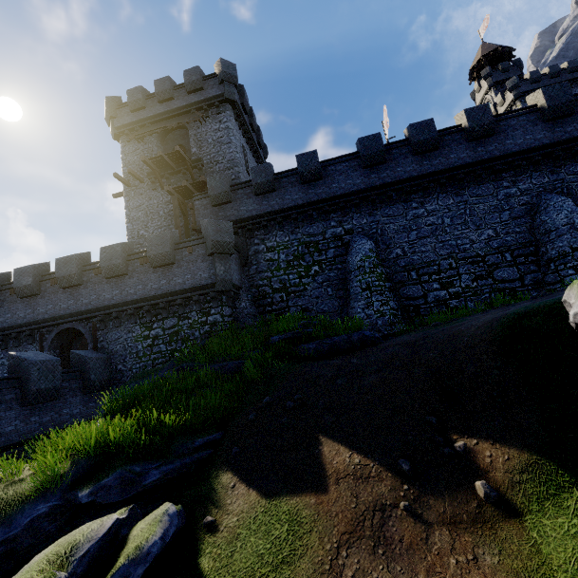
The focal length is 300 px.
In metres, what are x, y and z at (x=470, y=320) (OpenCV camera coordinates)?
(6.05, 1.05, 10.28)

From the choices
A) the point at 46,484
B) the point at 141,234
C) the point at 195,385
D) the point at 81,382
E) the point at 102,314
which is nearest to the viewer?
the point at 46,484

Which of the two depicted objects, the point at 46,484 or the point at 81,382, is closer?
the point at 46,484

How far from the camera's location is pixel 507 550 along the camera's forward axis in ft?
15.0

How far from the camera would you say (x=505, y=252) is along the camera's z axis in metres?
17.1

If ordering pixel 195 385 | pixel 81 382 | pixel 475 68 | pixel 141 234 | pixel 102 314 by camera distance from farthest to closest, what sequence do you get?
pixel 475 68, pixel 141 234, pixel 102 314, pixel 81 382, pixel 195 385

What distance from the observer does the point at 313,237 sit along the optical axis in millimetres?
19127

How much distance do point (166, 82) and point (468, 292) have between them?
26.8 metres

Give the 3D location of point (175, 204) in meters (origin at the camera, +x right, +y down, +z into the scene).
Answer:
(-8.13, -6.01, 21.55)

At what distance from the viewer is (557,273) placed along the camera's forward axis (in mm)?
15727

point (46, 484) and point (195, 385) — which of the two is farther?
point (195, 385)

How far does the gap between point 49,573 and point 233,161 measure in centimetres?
2358

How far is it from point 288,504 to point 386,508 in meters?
1.86

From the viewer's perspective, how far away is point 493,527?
16.2 feet

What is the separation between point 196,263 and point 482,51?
243 ft

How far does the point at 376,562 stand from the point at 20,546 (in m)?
6.78

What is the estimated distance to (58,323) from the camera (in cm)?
1763

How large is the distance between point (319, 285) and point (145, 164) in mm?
15654

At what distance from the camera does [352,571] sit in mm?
4600

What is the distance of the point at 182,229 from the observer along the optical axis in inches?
901

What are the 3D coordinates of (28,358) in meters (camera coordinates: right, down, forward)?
(-10.90, 2.90, 12.43)

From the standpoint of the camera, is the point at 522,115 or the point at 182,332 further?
the point at 522,115

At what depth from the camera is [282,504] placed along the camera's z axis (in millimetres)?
5918
